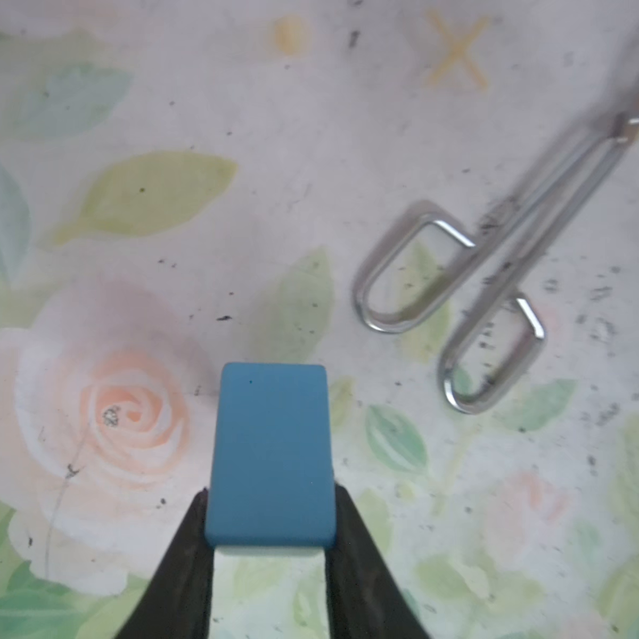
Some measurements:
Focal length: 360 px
how wide would u say the light blue block is
[millimetres]
Answer:
27mm
Depth to the light blue block, please. [millimetres]
Answer:
80mm
